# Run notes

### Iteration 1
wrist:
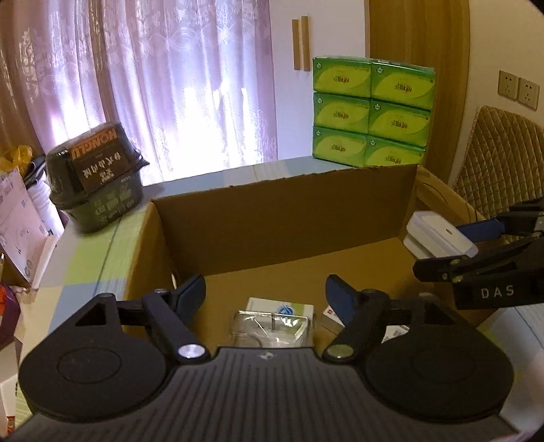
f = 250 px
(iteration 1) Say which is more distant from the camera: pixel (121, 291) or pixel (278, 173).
pixel (278, 173)

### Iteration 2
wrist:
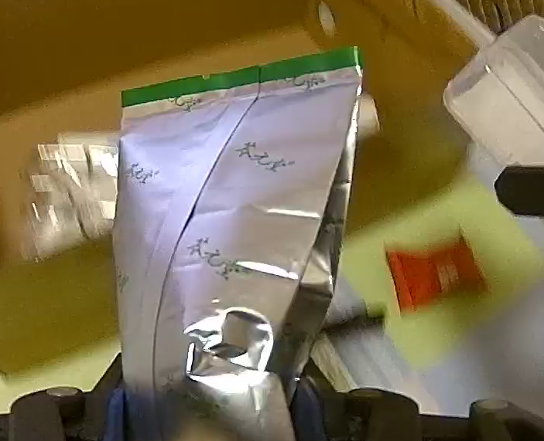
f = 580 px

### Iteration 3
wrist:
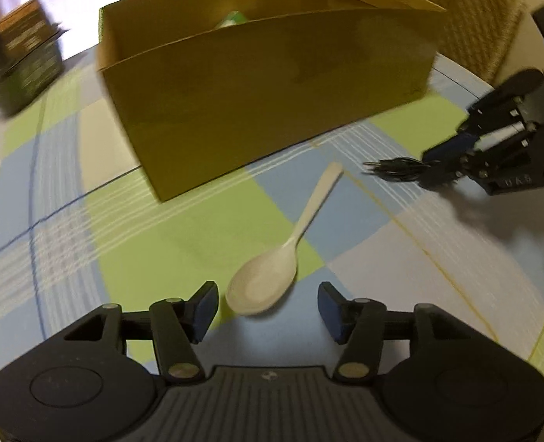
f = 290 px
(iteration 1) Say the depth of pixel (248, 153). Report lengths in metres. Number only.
1.421
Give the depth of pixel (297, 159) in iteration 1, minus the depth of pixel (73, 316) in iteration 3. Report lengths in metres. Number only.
0.438
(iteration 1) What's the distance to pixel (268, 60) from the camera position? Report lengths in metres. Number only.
1.122
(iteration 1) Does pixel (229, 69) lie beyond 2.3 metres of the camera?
No
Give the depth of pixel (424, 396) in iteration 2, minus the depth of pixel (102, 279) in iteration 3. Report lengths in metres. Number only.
0.149
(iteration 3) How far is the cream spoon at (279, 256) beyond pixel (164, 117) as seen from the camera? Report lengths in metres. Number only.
0.031
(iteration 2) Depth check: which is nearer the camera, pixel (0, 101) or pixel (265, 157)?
pixel (265, 157)
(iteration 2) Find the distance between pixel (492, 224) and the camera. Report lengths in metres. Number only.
0.414
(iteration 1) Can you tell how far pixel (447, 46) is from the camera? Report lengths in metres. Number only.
0.512
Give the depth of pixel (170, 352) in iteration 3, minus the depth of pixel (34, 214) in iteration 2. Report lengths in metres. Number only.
-0.301
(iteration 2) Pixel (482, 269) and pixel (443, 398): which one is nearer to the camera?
pixel (443, 398)
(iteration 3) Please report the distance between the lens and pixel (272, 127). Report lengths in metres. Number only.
0.225
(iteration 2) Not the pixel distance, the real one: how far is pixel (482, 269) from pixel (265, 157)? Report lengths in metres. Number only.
0.314
